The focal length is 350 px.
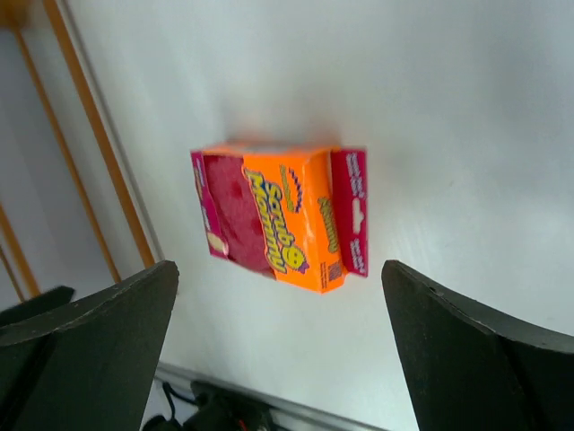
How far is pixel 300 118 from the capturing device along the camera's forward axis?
0.269 m

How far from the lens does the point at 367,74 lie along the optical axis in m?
0.223

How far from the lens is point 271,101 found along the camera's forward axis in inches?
11.13

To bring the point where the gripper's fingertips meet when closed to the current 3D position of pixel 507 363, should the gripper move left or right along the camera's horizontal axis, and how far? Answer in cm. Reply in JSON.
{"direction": "right", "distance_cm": 4.5}

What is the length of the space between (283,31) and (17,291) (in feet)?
1.874

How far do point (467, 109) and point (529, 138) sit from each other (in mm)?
34

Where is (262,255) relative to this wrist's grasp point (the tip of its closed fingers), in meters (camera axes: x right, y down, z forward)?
(-0.017, 0.010, 0.142)

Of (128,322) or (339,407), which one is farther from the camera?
(339,407)

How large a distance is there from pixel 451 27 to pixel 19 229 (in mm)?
676

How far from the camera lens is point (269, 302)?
1.221 feet

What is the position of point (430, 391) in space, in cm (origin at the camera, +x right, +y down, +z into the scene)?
(4.2, 5.0, 10.1)

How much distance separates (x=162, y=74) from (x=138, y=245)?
0.809 feet

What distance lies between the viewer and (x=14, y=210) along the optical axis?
1.905 ft

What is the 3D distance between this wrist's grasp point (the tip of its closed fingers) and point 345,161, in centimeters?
12.2

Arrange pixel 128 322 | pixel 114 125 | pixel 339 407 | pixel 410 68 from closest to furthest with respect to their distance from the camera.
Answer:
pixel 128 322 < pixel 410 68 < pixel 339 407 < pixel 114 125

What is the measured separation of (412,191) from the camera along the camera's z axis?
0.745 feet

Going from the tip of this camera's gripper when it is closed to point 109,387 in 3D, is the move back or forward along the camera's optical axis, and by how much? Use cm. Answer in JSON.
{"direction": "back", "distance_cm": 5.5}

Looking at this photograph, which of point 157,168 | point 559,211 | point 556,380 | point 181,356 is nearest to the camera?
point 556,380

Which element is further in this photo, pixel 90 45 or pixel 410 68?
pixel 90 45

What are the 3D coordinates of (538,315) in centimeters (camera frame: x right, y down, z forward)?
(14.5, 5.6, 20.0)

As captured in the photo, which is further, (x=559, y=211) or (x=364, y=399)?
(x=364, y=399)

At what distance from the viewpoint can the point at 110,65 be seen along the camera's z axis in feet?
1.440

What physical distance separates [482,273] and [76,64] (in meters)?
0.532

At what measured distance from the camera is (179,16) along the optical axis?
324mm

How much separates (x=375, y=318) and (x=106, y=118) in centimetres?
44.0

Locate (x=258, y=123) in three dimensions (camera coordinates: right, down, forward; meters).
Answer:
(-0.024, -0.081, 0.300)

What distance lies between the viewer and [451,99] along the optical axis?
0.194 m
